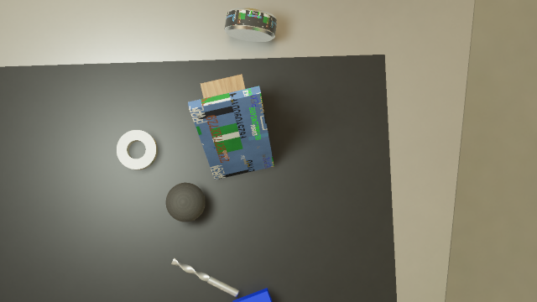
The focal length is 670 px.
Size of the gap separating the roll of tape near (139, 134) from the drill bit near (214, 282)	16cm
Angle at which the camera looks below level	85°
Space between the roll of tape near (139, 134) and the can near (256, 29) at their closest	21cm
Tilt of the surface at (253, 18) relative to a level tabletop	8°
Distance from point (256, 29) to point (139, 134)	26cm
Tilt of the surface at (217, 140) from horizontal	65°
